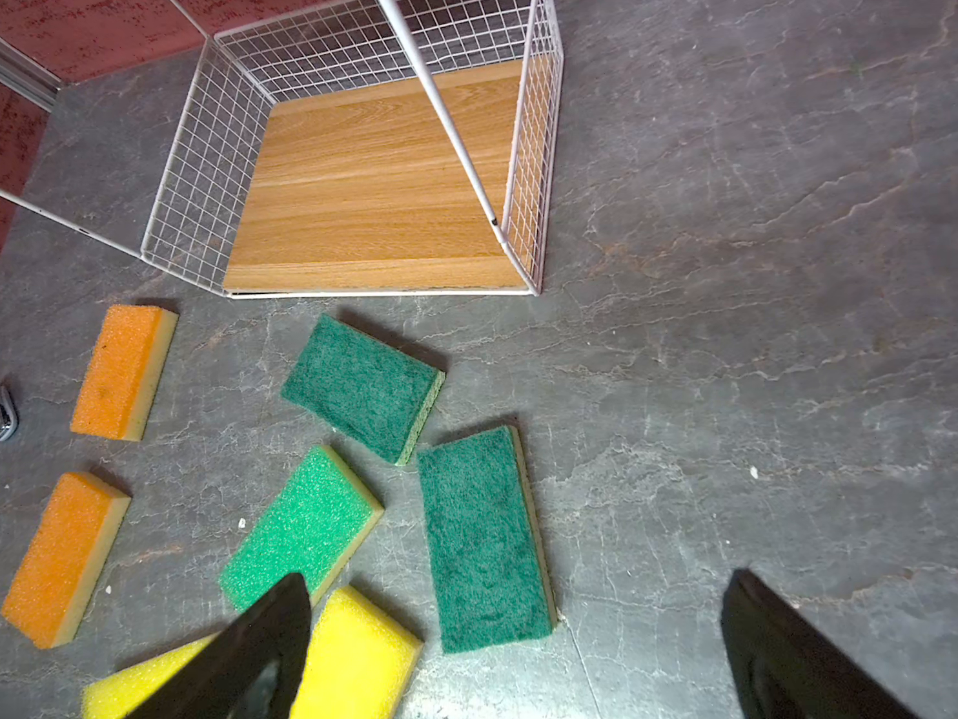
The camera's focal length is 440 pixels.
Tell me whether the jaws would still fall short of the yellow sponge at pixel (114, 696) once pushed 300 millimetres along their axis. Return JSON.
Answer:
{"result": false}
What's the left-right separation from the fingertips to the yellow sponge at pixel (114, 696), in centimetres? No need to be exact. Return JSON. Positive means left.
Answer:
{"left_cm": 29}
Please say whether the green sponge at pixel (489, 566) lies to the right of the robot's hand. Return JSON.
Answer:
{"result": false}
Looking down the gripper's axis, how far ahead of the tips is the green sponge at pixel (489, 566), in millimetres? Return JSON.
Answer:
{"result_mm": 120}
